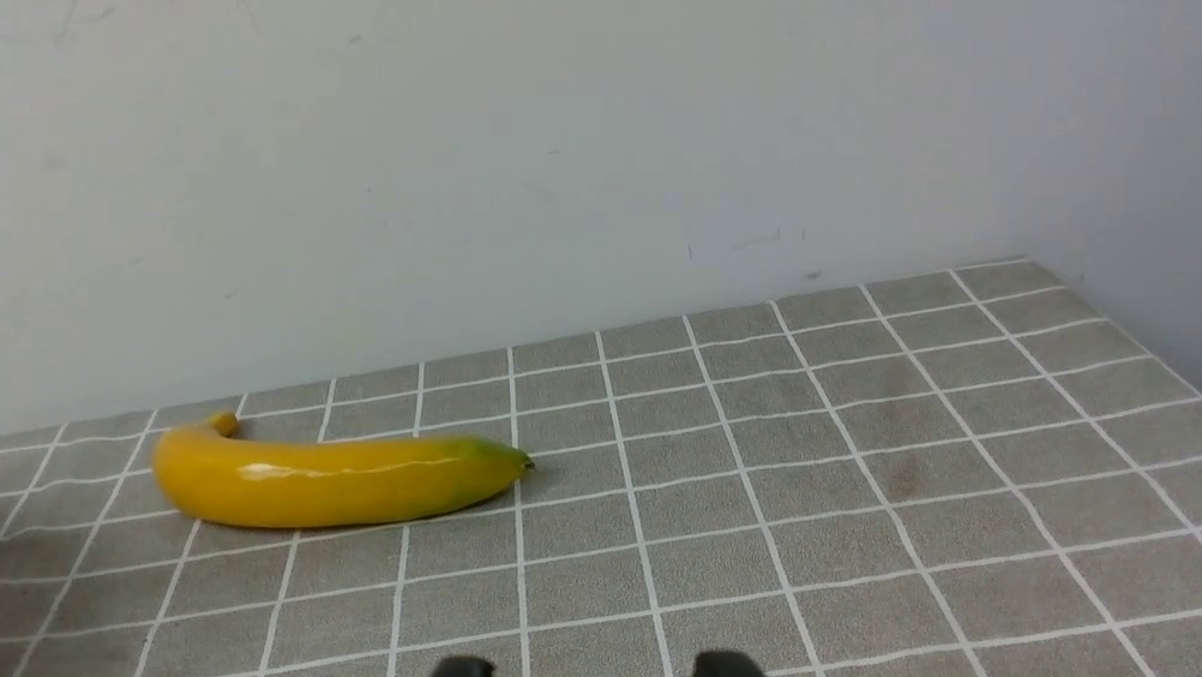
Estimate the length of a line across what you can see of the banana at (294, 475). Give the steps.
True size ≈ 15.5 cm
Edges: (153, 461), (492, 496)
Size in the image = √((492 - 153)² + (496 - 461)²) = 341 px
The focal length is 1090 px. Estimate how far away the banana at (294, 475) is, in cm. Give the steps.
Distance = focal length × true size / size in the image = 1090 × 15.5 / 341 = 49.5 cm
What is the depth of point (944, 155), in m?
0.547
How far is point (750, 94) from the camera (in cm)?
52.4
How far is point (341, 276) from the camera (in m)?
0.566
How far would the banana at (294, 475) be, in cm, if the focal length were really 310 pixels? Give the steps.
Distance = focal length × true size / size in the image = 310 × 15.5 / 341 = 14.1 cm
